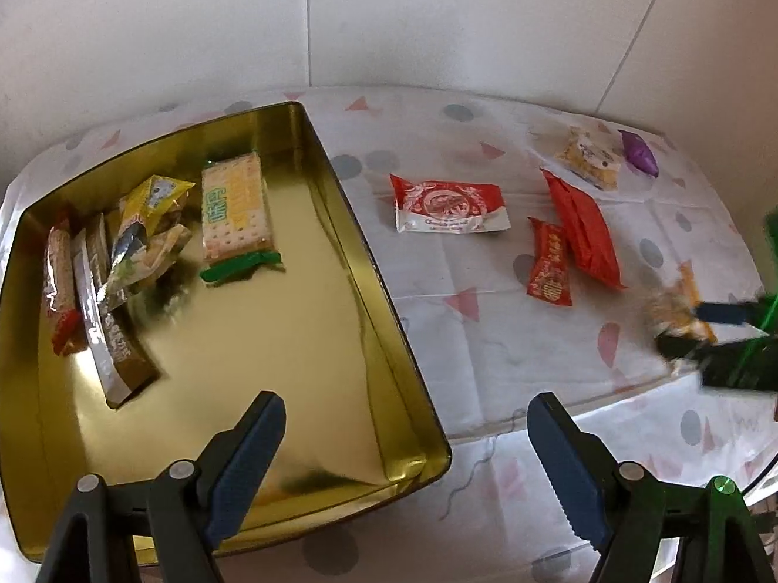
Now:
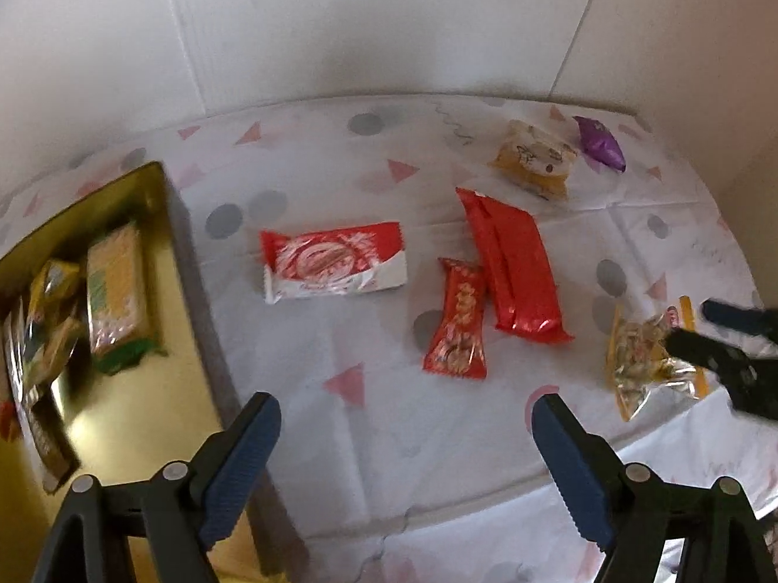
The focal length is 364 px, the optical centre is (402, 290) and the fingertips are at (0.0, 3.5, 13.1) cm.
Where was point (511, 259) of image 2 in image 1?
[585, 223]
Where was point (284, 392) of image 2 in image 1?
[411, 304]
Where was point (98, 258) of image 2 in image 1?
[216, 178]
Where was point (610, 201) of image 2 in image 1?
[647, 197]
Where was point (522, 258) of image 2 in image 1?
[592, 225]
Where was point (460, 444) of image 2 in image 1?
[554, 358]
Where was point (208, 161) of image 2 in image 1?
[321, 119]
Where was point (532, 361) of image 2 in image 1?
[601, 302]
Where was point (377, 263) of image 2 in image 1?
[485, 212]
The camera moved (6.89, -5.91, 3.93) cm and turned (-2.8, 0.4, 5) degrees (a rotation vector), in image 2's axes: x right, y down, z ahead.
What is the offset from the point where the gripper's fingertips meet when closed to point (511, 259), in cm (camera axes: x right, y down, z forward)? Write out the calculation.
Match in image 1: (585, 223)
Lens distortion: too large to triangulate
Depth ≈ 21.6 cm
Right of the camera ≈ 6.7 cm
Down from the camera ≈ -1.9 cm
Offset = (right, down, depth) - fingertips = (6.7, -1.9, 21.6) - (0.0, 3.5, 13.1) = (6.7, -5.4, 8.5) cm
Between the fingers? no
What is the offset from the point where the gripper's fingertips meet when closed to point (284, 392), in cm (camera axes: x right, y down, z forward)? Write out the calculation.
Match in image 1: (411, 304)
Lens distortion: small
Corrected for the turn = (411, 304) rotated by (2.8, -0.4, -5) degrees = (409, 286)
Disparity in x = 409 - 284 = 125 px
Pixels from centre = 409 - 402 = 7 px
Depth = (focal length · move right - pixels from centre · move ahead) / disparity = (364 · 6.89 - 7 · 3.93) / 125 = (2507.96 - 27.51) / 125 = 2480.45 / 125 = 19.8 cm
Right of the camera ≈ -6.9 cm
Down from the camera ≈ 5.9 cm
Offset = (right, down, depth) - fingertips = (-6.9, 5.9, 19.8) - (0.0, 3.5, 13.1) = (-6.9, 2.4, 6.7) cm
Between the fingers? no
